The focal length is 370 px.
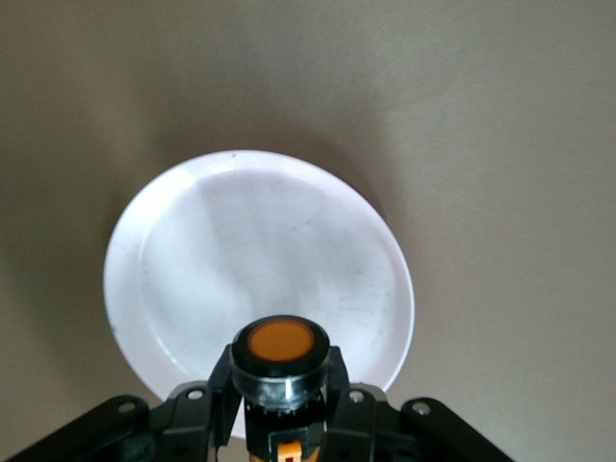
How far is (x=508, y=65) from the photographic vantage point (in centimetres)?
18.6

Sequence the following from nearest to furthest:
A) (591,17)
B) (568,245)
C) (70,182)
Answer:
1. (591,17)
2. (568,245)
3. (70,182)

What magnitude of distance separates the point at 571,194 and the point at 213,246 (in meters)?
0.203

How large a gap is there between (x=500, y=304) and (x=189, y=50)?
22.9 centimetres

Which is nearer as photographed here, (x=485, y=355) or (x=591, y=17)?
(x=591, y=17)

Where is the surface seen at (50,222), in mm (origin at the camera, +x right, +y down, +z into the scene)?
(-167, -6, 237)

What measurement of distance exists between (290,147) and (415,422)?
0.151m

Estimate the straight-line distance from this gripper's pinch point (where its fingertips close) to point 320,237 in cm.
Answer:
8.0

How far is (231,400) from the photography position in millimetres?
136

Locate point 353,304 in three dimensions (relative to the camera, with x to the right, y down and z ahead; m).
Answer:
(0.026, 0.043, 0.226)

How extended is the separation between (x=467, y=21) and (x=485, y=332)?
0.173 m

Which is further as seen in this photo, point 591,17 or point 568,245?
point 568,245

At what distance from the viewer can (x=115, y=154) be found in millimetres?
221

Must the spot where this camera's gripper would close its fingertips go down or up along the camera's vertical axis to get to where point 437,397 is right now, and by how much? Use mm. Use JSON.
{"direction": "down", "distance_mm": 47}

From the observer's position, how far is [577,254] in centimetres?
20.7

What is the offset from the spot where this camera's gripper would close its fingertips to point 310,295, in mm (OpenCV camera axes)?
(11, -22, 64)

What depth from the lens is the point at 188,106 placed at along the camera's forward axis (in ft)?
0.684

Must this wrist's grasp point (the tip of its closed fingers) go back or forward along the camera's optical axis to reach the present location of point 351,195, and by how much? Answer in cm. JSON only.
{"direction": "forward", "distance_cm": 3.1}

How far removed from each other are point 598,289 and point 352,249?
142 mm

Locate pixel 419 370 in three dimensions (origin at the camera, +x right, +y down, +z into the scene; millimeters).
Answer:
(70, 88, 237)

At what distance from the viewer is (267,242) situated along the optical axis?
0.727 feet

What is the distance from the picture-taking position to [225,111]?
8.14 inches

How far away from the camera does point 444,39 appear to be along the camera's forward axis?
0.609 feet

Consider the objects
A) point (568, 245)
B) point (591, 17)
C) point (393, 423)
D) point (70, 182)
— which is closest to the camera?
point (393, 423)

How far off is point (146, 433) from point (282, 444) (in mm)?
43

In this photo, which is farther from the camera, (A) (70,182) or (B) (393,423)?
(A) (70,182)

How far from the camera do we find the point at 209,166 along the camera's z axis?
0.201 metres
